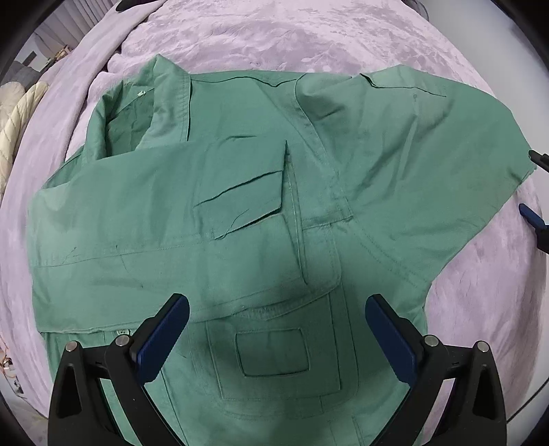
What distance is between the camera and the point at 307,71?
17.8 centimetres

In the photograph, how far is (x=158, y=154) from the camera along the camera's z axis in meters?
0.166

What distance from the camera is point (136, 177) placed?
16.8cm

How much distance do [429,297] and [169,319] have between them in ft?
0.635

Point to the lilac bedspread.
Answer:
[309,38]

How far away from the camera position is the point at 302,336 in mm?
145

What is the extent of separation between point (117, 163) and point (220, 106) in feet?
0.395

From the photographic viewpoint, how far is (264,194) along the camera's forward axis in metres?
0.154

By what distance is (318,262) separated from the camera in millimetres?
149

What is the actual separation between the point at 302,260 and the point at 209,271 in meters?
0.069

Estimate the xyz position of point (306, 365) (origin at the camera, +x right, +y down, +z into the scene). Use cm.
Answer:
(2.4, 10.2, 14.0)

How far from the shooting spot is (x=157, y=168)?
16.7cm

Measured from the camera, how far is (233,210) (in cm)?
15.6

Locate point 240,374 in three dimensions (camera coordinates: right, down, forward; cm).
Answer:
(-2.8, 11.1, 14.0)

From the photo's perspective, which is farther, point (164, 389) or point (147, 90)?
point (147, 90)

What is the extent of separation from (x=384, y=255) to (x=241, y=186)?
11.9 cm

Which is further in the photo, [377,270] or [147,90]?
[147,90]
